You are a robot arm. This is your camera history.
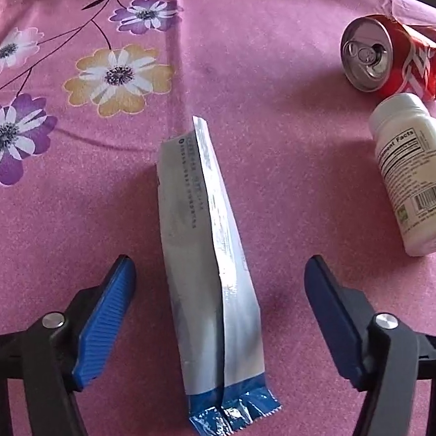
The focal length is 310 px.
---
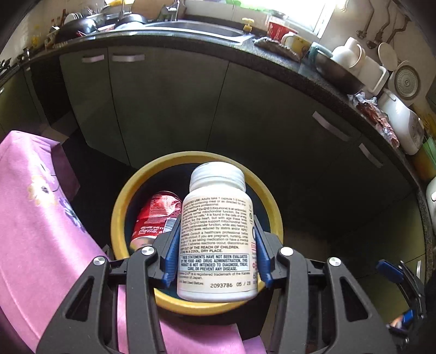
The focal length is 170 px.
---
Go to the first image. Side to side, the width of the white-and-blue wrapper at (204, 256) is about 3 cm.
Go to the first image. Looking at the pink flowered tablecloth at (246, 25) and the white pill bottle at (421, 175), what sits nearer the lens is the white pill bottle.
